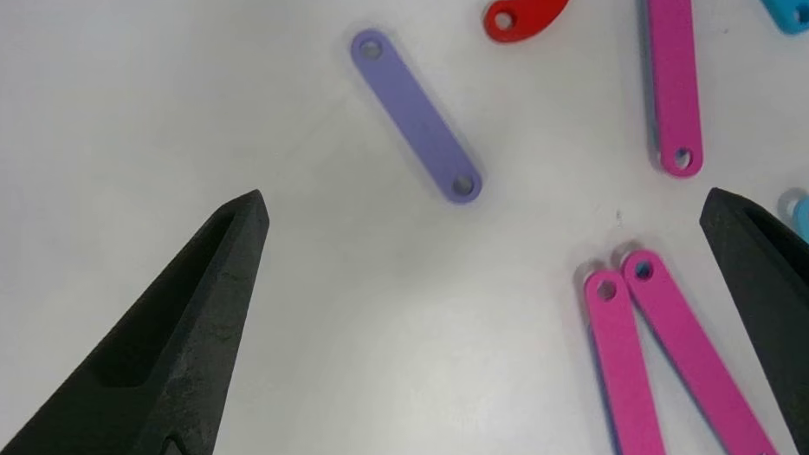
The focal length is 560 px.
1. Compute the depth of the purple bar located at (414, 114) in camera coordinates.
around 9.6 inches
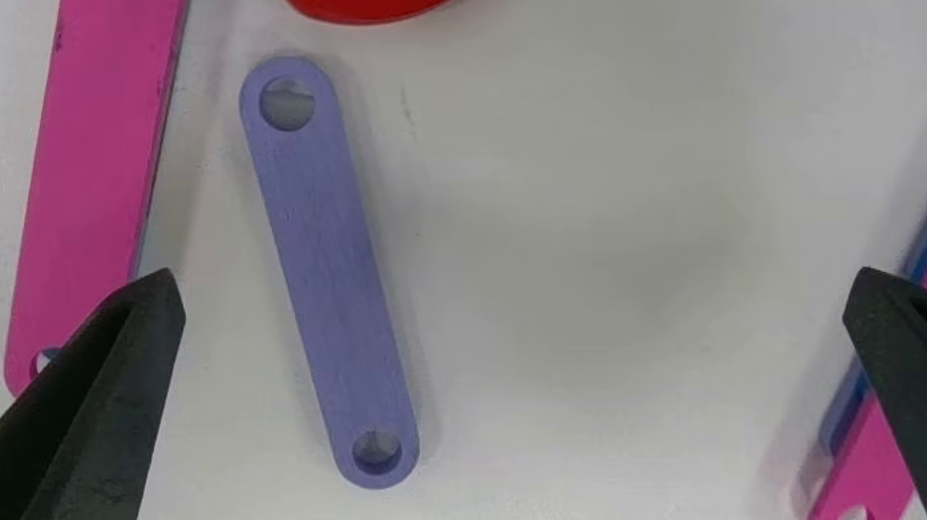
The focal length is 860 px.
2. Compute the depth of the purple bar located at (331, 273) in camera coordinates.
around 6.6 inches
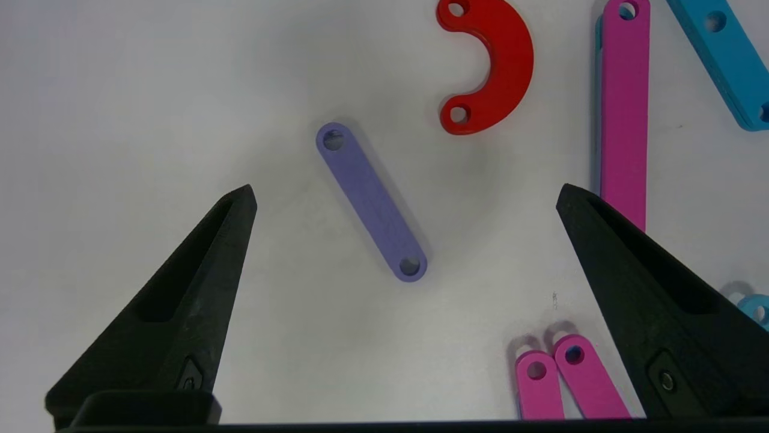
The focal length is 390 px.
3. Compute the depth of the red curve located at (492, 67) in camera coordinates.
around 7.4 inches
